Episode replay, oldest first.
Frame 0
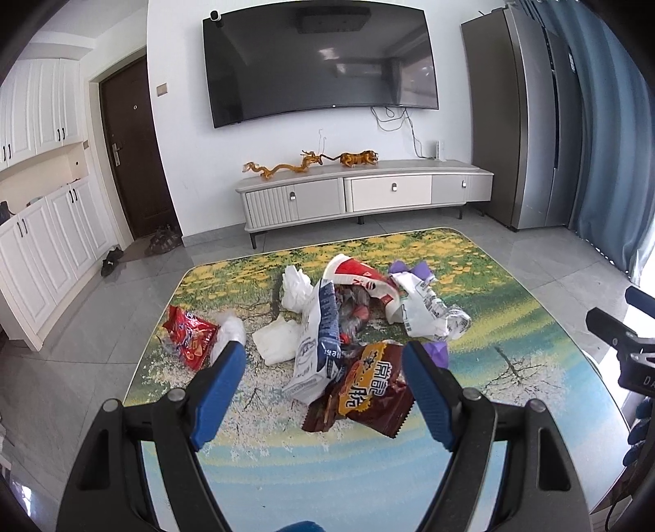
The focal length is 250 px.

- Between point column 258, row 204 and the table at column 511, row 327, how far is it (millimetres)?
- Straight line: 1390 mm.
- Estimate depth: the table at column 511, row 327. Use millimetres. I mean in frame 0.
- Close to 252 mm.
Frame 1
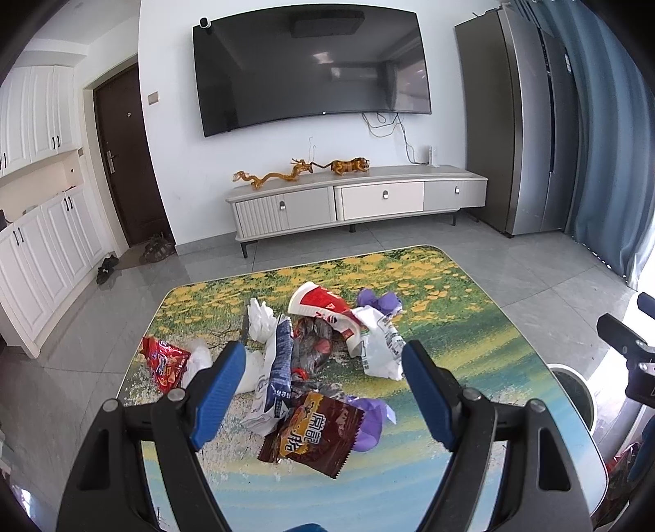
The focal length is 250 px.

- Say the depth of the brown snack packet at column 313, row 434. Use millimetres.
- Somewhere near 153 mm.
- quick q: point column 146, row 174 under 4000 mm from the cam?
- yes
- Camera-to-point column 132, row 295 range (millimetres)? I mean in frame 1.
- Depth: 1355 mm.
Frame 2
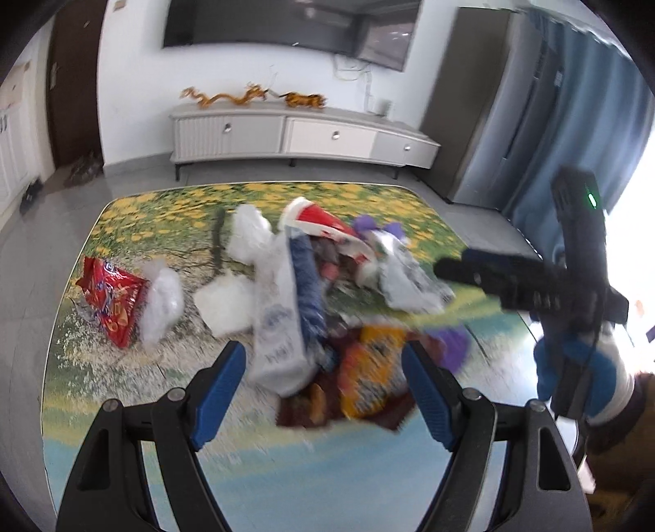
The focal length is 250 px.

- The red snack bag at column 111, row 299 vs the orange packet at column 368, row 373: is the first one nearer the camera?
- no
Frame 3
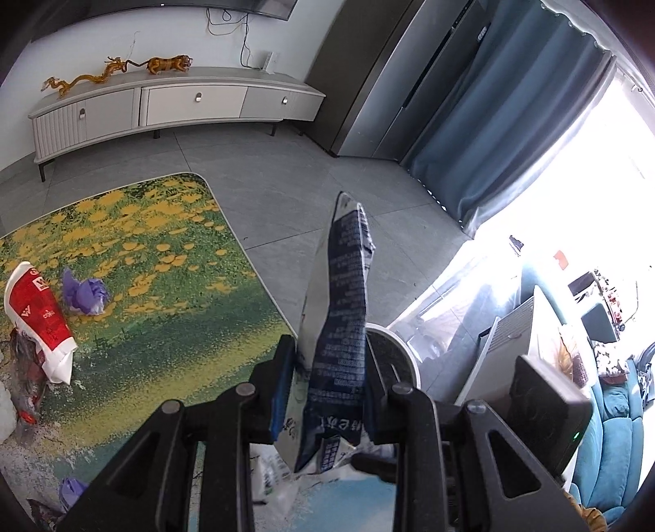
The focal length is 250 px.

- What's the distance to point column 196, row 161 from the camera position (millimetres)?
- Approximately 1038 mm.
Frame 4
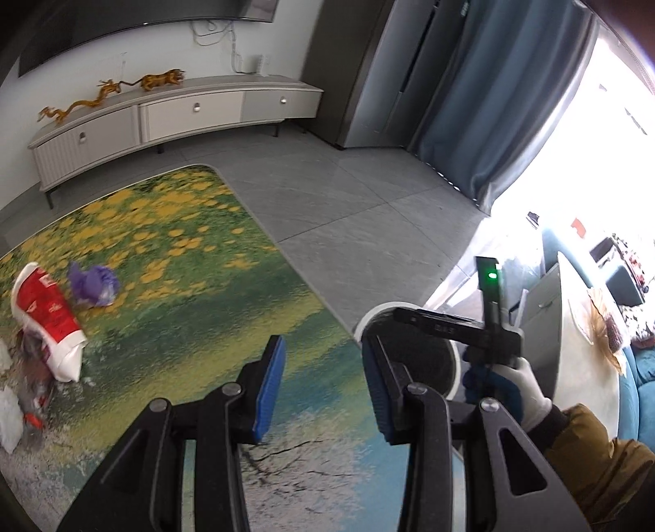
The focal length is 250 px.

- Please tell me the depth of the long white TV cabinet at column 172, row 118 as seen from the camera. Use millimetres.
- Roughly 918 mm.
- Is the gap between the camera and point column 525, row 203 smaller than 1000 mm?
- no
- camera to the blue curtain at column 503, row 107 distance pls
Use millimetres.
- Roughly 1137 mm.
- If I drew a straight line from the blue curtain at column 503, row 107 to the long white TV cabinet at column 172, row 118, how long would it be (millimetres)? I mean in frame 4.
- Around 2111 mm, point to point.
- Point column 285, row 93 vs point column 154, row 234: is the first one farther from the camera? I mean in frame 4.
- yes
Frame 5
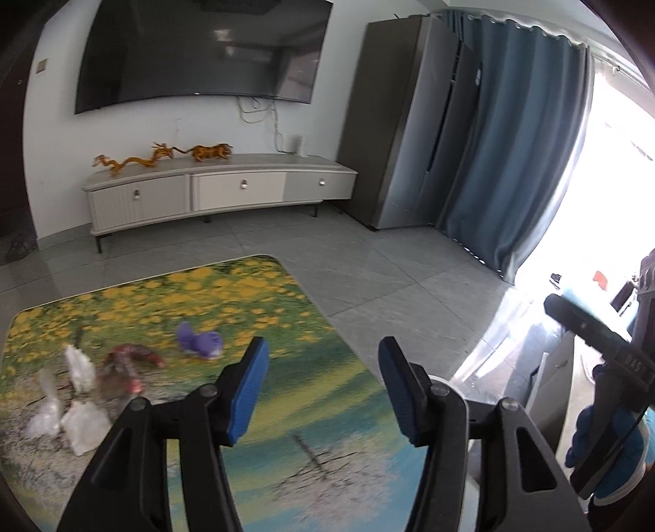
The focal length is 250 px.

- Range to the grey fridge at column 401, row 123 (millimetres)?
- Around 1343 mm.
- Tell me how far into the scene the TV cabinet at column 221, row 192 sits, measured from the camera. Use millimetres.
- Close to 1293 mm.
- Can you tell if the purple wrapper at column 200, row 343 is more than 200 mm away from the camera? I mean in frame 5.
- yes
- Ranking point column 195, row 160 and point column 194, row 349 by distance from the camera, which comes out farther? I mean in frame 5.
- Point column 195, row 160.
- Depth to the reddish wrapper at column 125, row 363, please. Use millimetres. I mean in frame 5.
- About 198 mm.
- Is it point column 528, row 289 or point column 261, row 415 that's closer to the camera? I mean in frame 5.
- The closer one is point column 261, row 415.
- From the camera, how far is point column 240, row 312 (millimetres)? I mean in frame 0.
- Around 353 mm.
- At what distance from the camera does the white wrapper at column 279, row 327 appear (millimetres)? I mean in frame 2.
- That's 172 mm.
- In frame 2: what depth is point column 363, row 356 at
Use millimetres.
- About 142 mm.
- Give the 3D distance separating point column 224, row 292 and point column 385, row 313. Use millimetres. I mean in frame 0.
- ~263 mm
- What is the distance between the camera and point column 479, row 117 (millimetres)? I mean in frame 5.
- Its depth is about 1487 mm.
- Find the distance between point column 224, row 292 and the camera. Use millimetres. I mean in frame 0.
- Estimated at 399 mm.
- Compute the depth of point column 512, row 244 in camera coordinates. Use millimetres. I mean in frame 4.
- Depth: 1539 mm.
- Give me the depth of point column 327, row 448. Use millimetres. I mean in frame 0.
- It's 181 mm away.
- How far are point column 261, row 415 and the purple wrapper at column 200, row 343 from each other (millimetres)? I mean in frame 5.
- They're about 105 mm apart.
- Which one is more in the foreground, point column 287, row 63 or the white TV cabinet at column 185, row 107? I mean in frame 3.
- Pretty sure it's the white TV cabinet at column 185, row 107.
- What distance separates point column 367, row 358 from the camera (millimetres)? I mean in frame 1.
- Depth: 257 mm.
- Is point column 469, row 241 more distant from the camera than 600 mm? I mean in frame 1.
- yes
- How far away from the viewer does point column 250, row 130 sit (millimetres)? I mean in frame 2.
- The camera is 1142 mm from point column 250, row 130.
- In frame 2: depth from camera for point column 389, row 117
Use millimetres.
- Roughly 1548 mm from the viewpoint.
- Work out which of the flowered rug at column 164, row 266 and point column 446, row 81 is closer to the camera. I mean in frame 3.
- I'd say the flowered rug at column 164, row 266.
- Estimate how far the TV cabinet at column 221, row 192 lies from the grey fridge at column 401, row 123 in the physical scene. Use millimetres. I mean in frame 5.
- Somewhere around 1195 mm.
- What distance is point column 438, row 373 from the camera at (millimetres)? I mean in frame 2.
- Its depth is about 81 mm.
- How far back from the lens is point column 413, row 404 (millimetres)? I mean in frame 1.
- Depth: 228 mm.
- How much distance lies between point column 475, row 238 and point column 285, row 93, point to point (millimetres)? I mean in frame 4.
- About 1486 mm apart.
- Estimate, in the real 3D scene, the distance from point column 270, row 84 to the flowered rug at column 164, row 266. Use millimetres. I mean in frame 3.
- ~1415 mm
